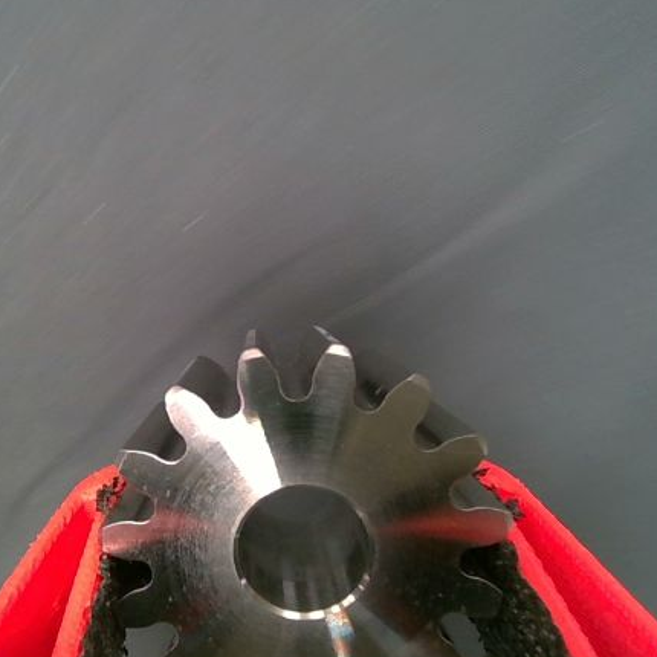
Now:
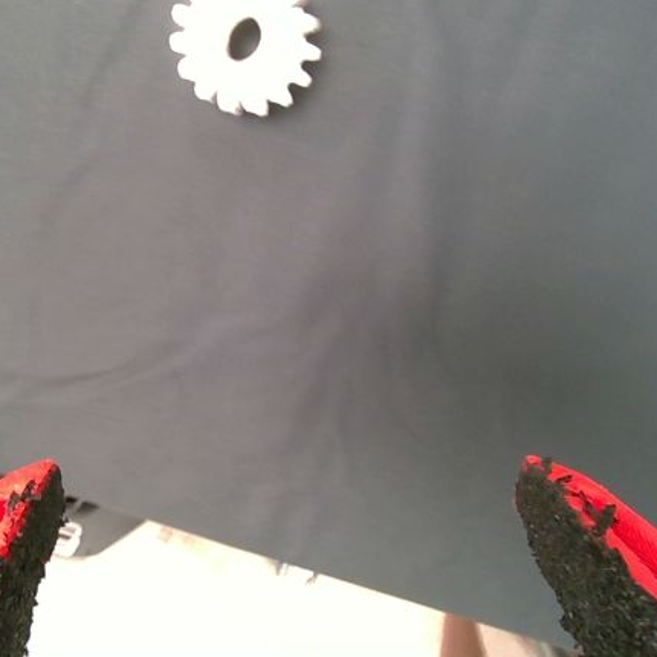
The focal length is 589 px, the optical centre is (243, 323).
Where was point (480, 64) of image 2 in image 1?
[603, 548]
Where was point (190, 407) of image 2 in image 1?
out of view
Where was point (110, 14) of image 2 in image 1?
[94, 401]
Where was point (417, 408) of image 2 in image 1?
out of view
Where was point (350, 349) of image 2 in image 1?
out of view
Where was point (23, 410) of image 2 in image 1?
out of view
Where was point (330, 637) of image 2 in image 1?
out of view
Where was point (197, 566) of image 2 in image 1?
out of view
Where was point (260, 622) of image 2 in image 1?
out of view
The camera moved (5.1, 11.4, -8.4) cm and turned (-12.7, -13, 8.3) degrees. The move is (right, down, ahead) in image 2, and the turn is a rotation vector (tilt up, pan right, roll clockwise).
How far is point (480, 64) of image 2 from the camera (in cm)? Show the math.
Same point in image 1: (603, 548)
Lens distortion: small
Without the rotation = (603, 548) rotated by (12.7, 13, -8.3) degrees = (817, 366)
Shift in x = 817 − 480 = 337 px
Pixels from centre = 817 − 243 = 574 px
Depth = (focal length × move right − pixels from centre × move ahead) / shift = (589 × 5.1 − 574 × (-8.4)) / 337 = (3003.9 − (-4821.6)) / 337 = 7825.5 / 337 = 23.2 cm
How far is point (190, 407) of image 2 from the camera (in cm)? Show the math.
Same point in image 1: out of view, so can't triangulate
Estimated depth ≈ 30.7 cm
